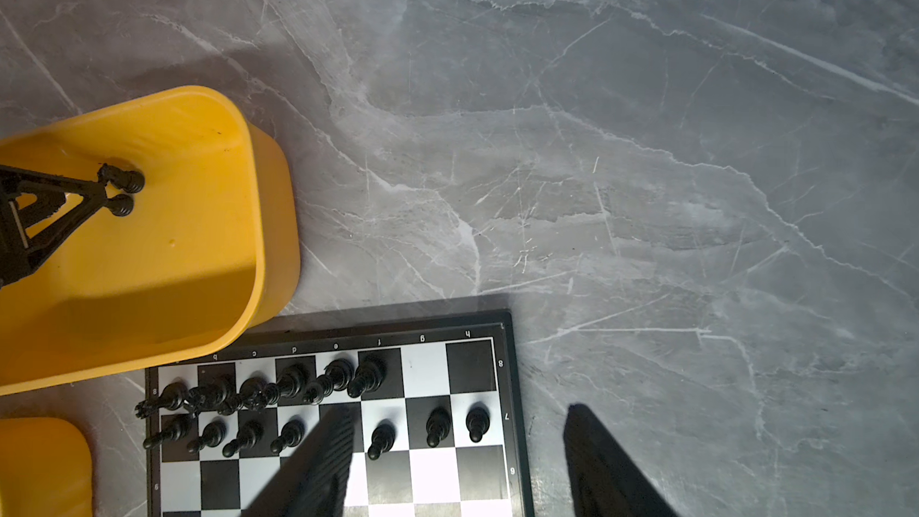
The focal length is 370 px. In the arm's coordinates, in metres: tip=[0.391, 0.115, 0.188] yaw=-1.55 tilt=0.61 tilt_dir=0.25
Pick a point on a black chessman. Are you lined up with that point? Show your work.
Black chessman: pixel (249, 434)
Spot straight below the gripper: (490, 321)
Error right in the picture ≈ -0.171 m
Error up in the picture ≈ -0.073 m
Picture right, in the arm's axes = (cos(yaw), sin(yaw)) = (cos(-1.55), sin(-1.55)) = (0.021, -1.000)
Picture up, in the arm's axes = (-sin(yaw), cos(yaw)) = (1.000, 0.021)
Move = error right * picture right + error up * picture up = -0.171 * (0.021, -1.000) + (-0.073) * (1.000, 0.021) = (-0.077, 0.169) m
Target = tip + move = (0.391, 0.115) + (-0.077, 0.169) = (0.314, 0.284) m
Length of the move = sqrt((-0.077)^2 + 0.169^2) = 0.186 m
Lined up (within 0.02 m)? 0.186 >= 0.02, so no
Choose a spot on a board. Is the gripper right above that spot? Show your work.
Board: pixel (445, 498)
Spot straight below the gripper: (490, 321)
Error right in the picture ≈ -0.031 m
Error up in the picture ≈ -0.107 m
Picture right, in the arm's axes = (cos(yaw), sin(yaw)) = (cos(-1.55), sin(-1.55)) = (0.021, -1.000)
Picture up, in the arm's axes = (-sin(yaw), cos(yaw)) = (1.000, 0.021)
Move = error right * picture right + error up * picture up = -0.031 * (0.021, -1.000) + (-0.107) * (1.000, 0.021) = (-0.108, 0.029) m
Target = tip + move = (0.391, 0.115) + (-0.108, 0.029) = (0.283, 0.144) m
Length of the move = sqrt((-0.108)^2 + 0.029^2) = 0.112 m
Lined up (within 0.02 m)? 0.112 >= 0.02, so no
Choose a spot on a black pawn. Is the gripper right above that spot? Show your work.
Black pawn: pixel (384, 436)
Spot straight below the gripper: (490, 321)
Error right in the picture ≈ -0.071 m
Error up in the picture ≈ -0.070 m
Picture right, in the arm's axes = (cos(yaw), sin(yaw)) = (cos(-1.55), sin(-1.55)) = (0.021, -1.000)
Picture up, in the arm's axes = (-sin(yaw), cos(yaw)) = (1.000, 0.021)
Move = error right * picture right + error up * picture up = -0.071 * (0.021, -1.000) + (-0.070) * (1.000, 0.021) = (-0.071, 0.070) m
Target = tip + move = (0.391, 0.115) + (-0.071, 0.070) = (0.320, 0.185) m
Length of the move = sqrt((-0.071)^2 + 0.070^2) = 0.100 m
Lined up (within 0.02 m)? 0.100 >= 0.02, so no
